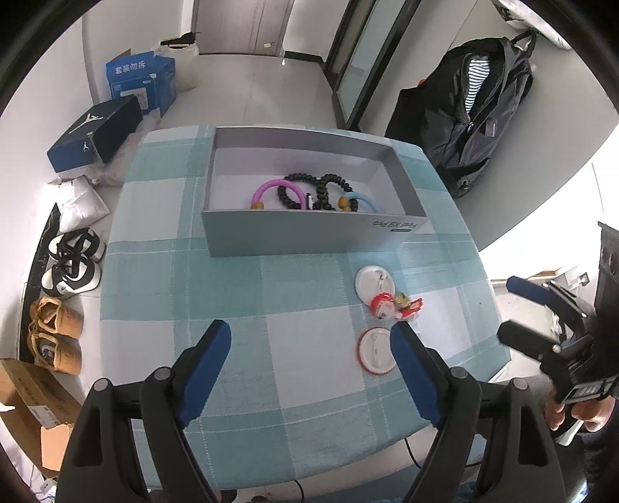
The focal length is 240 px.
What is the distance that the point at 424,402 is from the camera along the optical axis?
0.068 m

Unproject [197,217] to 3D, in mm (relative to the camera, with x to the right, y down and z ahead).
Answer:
(-103, -43, 199)

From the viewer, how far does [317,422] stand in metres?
0.154

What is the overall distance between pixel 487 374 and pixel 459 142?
40.6 cm

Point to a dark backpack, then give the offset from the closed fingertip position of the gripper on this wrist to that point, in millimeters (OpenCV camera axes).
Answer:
[476, 112], offset (312, -319, 165)

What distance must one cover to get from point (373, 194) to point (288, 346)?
0.191 meters

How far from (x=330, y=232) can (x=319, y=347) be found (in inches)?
3.55

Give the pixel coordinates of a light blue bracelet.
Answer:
(365, 199)

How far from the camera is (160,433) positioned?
43 mm

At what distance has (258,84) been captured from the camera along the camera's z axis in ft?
3.810

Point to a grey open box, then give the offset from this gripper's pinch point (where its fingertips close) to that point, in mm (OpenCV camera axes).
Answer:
(309, 232), offset (0, -59, 48)

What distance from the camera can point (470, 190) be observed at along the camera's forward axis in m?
0.453

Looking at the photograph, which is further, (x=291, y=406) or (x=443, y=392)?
(x=291, y=406)

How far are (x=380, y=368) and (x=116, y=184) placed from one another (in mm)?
911

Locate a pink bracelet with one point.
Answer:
(267, 191)

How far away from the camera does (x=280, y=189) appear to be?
0.743 feet

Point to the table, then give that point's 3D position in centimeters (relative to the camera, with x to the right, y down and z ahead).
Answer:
(162, 271), at (-12.1, 0.6, 17.0)

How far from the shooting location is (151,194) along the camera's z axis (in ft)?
0.638

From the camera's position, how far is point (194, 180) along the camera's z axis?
21.4cm

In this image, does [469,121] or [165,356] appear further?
[469,121]

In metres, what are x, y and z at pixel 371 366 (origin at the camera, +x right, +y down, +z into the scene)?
(0.052, 0.085, 0.181)

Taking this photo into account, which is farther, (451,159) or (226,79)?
(226,79)
